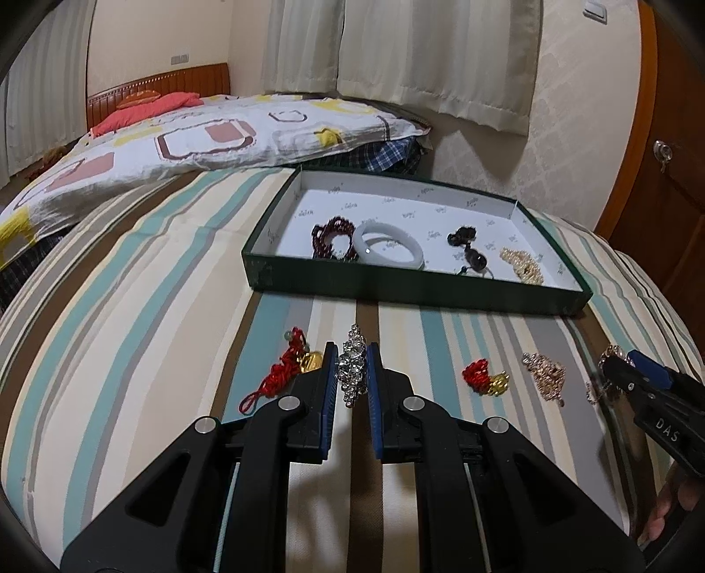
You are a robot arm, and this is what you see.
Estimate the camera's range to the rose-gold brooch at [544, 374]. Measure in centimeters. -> The camera is 15.9 cm from the rose-gold brooch at [544, 374].
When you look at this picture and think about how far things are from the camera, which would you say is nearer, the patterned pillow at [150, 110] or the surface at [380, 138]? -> Going with the surface at [380, 138].
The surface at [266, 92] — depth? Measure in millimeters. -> Somewhere near 1360 mm.
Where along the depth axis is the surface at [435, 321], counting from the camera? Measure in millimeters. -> About 200 mm.
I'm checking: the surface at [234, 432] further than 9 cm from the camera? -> no
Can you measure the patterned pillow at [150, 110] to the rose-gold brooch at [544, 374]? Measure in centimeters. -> Around 227.3 cm.
